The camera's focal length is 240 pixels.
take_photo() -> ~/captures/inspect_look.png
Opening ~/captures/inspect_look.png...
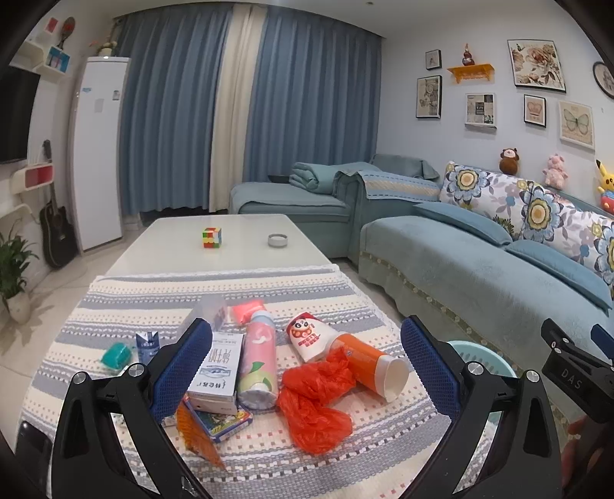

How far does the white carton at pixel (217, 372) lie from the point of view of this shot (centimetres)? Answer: approximately 24.3 cm
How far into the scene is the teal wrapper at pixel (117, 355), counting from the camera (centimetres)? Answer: approximately 24.4 cm
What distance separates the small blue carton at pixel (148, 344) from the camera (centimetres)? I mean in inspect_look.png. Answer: approximately 25.6 cm
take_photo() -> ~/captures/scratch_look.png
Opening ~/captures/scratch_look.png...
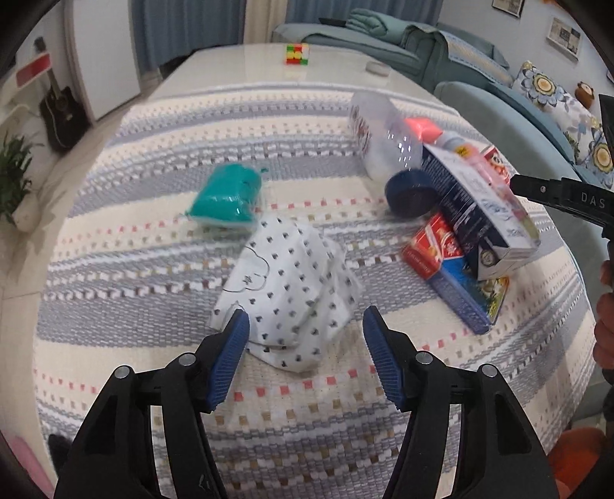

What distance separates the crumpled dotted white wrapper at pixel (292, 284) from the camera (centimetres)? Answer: approximately 13.5 cm
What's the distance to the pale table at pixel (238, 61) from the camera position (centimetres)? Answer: approximately 44.8 cm
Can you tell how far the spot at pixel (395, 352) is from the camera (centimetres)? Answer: approximately 8.0 cm
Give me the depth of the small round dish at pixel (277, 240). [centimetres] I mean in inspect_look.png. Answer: approximately 79.4 cm
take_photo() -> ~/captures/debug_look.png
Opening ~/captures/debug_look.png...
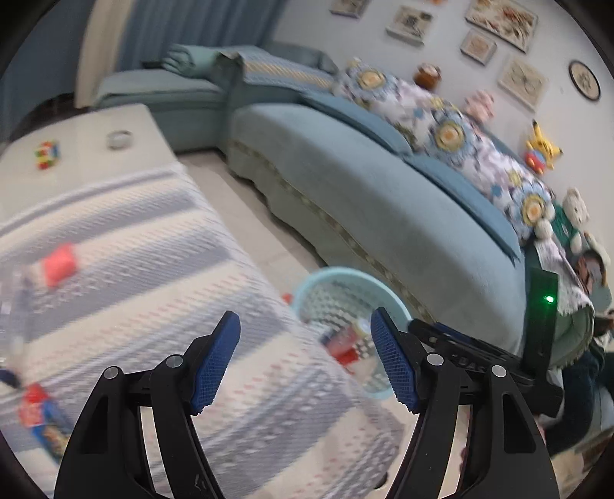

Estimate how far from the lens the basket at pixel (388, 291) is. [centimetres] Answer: approximately 48.4 cm
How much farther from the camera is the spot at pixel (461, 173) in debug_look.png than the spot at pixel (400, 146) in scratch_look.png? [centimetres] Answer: 73.8 cm
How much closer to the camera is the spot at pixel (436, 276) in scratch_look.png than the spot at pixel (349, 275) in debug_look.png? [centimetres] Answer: 33.8 cm
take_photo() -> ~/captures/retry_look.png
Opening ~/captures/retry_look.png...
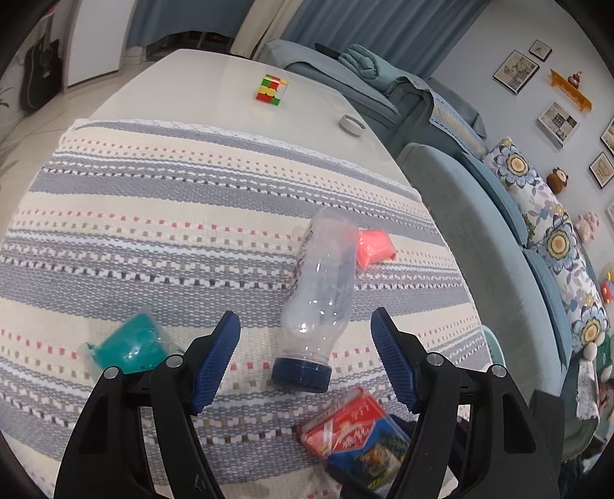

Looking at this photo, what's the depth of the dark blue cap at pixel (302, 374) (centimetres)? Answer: approximately 13.3 cm
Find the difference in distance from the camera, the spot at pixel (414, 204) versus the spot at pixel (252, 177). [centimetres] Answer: approximately 18.7 cm
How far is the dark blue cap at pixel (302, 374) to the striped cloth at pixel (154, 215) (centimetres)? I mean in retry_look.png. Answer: approximately 18.5 cm
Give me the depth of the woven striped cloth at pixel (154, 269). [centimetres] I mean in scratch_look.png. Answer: approximately 13.7 cm
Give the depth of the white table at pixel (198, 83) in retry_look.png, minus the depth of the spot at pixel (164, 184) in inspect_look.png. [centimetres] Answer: -166.7 cm
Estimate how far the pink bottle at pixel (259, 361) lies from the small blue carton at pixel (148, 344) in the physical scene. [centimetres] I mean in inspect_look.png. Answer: approximately 16.2 cm
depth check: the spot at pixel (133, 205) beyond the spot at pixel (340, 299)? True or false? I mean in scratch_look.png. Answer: true
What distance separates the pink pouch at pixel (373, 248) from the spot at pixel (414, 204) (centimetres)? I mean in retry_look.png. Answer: approximately 27.3 cm
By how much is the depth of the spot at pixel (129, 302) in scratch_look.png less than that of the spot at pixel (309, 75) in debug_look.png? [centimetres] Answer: 95.3 cm
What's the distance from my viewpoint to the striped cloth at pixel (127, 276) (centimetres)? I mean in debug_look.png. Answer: approximately 23.0 cm
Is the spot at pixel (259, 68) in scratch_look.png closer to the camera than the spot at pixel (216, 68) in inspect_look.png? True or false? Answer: true
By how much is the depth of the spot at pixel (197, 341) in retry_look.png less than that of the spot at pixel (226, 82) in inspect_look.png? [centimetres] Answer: 171.3 cm
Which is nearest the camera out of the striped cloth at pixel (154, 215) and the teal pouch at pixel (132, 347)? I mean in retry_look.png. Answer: the teal pouch
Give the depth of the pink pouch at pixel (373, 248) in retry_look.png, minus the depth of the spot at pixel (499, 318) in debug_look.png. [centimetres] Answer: -25.3 cm
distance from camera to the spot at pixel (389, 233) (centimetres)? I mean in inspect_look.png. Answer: approximately 115.6 cm
